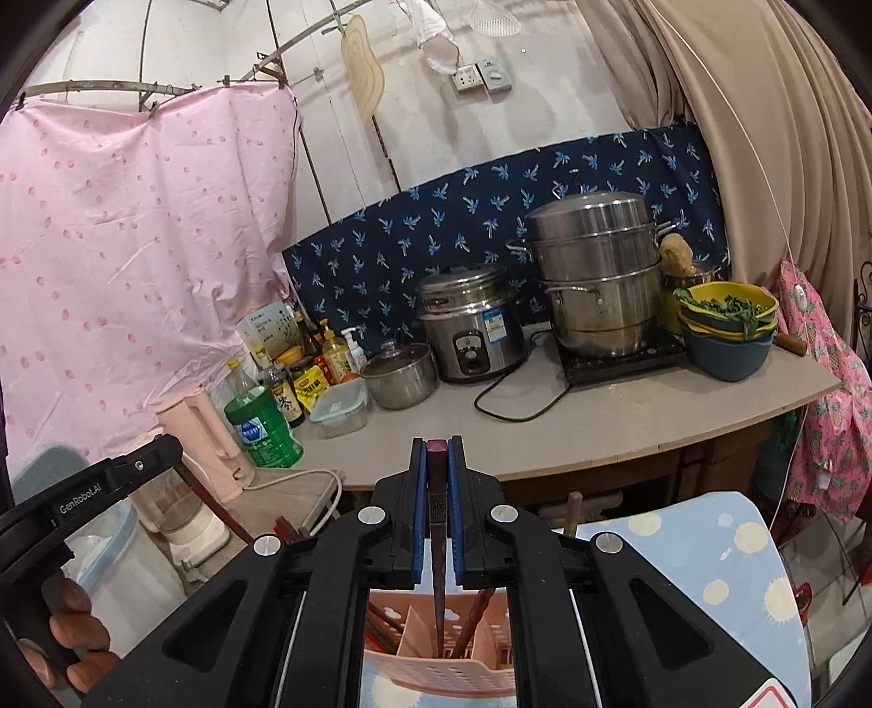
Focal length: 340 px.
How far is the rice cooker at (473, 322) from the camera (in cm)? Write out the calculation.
Physical size ~ 22.2 cm
Edges: (425, 331), (517, 314)
Apparent size = sqrt((517 - 425)**2 + (331 - 314)**2) = 94 px
Distance from the camera = focal length * physical size / apparent size = 340 * 22.2 / 94 = 80.3 cm
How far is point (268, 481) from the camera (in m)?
0.622
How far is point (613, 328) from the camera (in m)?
0.591
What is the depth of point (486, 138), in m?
0.880
